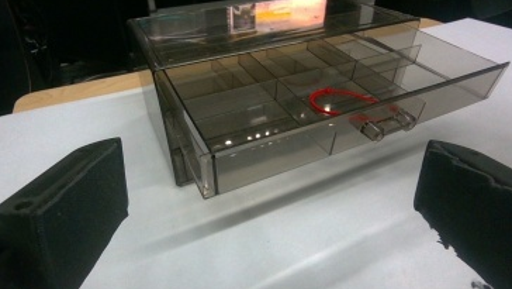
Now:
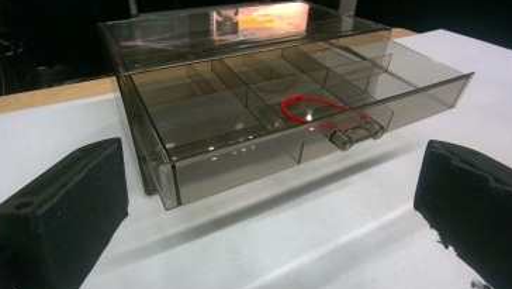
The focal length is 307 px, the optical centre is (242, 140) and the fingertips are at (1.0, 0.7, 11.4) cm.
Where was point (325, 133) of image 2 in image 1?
[356, 124]
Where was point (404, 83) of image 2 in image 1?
[434, 75]
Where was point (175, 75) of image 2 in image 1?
[201, 69]
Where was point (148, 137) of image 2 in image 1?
[182, 129]
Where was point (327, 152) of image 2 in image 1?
[358, 143]
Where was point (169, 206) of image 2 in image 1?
[208, 195]
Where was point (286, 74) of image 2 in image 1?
[312, 67]
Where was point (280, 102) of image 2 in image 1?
[308, 94]
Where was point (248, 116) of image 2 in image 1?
[277, 108]
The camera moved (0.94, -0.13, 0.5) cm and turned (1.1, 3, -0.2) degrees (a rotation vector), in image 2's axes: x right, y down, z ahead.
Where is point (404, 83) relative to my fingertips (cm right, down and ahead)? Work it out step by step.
Same point in image 1: (434, 75)
Lens distortion: small
Corrected for the turn = (434, 75) rotated by (-1.1, -3, 0.2) degrees = (412, 84)
Disparity in x = 412 - 404 = 8 px, too small to triangulate
Depth ~ 25.8 cm
Right of the camera ~ 13.8 cm
Down from the camera ~ -4.8 cm
From the fingertips = (right, down, depth) - fingertips = (13.8, -4.8, 25.8) - (1.0, 0.7, 11.4) = (12.8, -5.5, 14.4) cm
Between the fingers? no
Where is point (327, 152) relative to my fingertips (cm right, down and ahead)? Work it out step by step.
Same point in image 1: (358, 143)
Lens distortion: small
Corrected for the turn = (358, 143) rotated by (-1.1, -3, 0.2) degrees = (340, 149)
Disparity in x = 340 - 327 = 13 px
Pixels from centre = 340 - 242 = 98 px
Depth = (focal length * move right - pixels from centre * move ahead) / disparity = (307 * 0.94 - 98 * 0.5) / 13 = (288.58 - 49) / 13 = 239.58 / 13 = 18.4 cm
Right of the camera = (x - centre x) * depth / focal length = (327 - 242) * 18.4 / 307 = 5.1 cm
Down from the camera = (y - centre y) * depth / focal length = (152 - 140) * 18.4 / 307 = 0.7 cm
From the fingertips = (right, down, depth) - fingertips = (5.1, 0.7, 18.4) - (1.0, 0.7, 11.4) = (4.1, 0.0, 7.0) cm
Between the fingers? no
